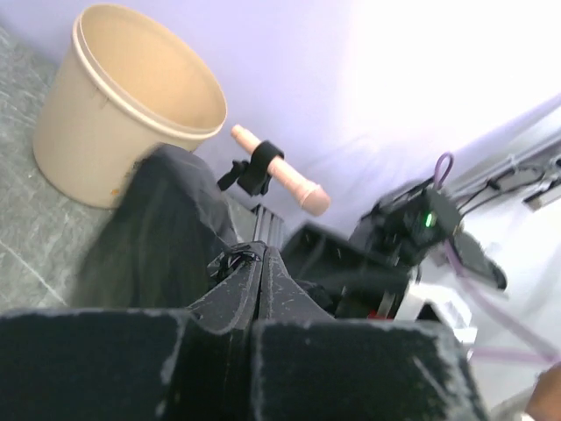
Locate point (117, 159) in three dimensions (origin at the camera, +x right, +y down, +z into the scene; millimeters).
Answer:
(-230, -76, 487)

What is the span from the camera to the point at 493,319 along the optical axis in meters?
1.37

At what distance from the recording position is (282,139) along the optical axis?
80.6 centimetres

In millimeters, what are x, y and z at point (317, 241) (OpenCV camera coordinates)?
(33, 24, 292)

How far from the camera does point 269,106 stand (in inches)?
29.74

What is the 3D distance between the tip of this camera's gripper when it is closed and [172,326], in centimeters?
11.5

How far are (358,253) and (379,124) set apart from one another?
558mm

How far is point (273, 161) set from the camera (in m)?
0.60

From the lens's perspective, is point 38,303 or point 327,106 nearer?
point 38,303

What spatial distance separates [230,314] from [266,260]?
4.7 centimetres

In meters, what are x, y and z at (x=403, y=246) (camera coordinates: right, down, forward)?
(0.123, 0.034, 0.338)

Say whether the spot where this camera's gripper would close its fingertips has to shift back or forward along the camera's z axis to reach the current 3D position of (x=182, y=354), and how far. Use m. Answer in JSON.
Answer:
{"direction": "back", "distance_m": 0.112}

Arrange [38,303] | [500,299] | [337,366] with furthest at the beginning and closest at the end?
1. [500,299]
2. [38,303]
3. [337,366]

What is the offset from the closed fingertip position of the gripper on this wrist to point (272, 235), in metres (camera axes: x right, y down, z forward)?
(-0.013, 0.042, 0.757)

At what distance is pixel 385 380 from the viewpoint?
0.03 meters

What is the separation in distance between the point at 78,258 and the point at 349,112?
0.59 meters

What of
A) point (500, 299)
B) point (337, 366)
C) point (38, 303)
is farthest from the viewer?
point (500, 299)

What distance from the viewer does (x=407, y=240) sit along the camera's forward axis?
1.104 feet

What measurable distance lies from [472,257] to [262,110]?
0.63 m

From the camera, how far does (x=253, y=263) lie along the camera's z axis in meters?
0.12

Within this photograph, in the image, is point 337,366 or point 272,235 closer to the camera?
point 337,366

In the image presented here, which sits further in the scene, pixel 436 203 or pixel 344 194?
pixel 344 194

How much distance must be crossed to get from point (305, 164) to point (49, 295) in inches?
23.03

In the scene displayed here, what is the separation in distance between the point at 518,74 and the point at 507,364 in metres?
1.42

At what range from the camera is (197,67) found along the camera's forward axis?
1.968 feet

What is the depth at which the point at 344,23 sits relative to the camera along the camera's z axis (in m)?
0.64

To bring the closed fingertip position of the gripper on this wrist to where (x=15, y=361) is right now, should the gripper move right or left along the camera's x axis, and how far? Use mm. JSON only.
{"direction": "left", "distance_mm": 18}
